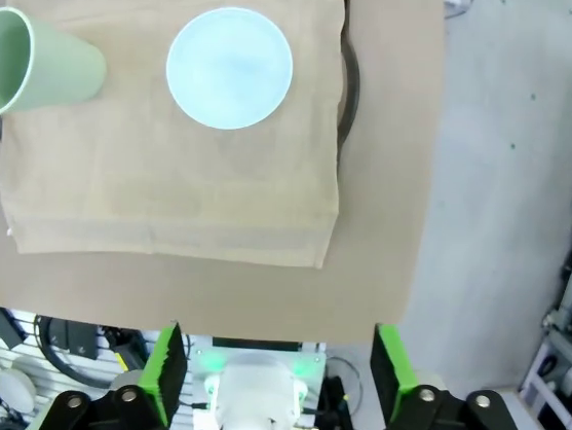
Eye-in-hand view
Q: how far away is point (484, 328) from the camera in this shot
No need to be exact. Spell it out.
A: One hundred fifty-three centimetres.
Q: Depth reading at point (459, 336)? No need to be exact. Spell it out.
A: One hundred fifty-four centimetres.
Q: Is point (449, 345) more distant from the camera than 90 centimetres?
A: Yes.
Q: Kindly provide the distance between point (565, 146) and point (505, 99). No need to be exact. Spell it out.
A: Forty centimetres.
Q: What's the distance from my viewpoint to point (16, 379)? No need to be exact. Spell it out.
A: Sixty centimetres.
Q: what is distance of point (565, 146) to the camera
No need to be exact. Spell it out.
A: One hundred thirty centimetres.
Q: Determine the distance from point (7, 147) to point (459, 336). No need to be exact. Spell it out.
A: One hundred seventy-six centimetres.
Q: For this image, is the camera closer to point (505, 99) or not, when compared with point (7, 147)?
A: No.
